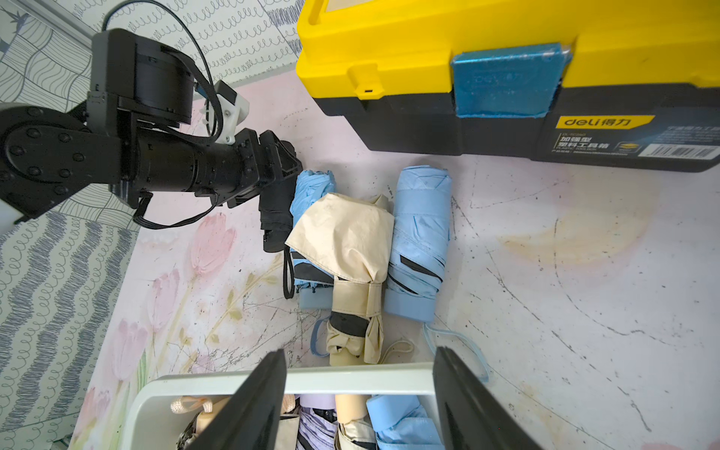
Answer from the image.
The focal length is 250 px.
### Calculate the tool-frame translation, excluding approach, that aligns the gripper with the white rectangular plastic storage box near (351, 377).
0.2 inches left, 2.3 inches down

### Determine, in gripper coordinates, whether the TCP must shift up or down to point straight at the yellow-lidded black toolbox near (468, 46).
up

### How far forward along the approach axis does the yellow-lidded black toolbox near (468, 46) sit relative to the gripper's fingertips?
5.4 inches

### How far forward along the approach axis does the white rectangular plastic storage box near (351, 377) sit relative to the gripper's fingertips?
1.3 inches

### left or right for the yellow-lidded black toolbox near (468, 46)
right

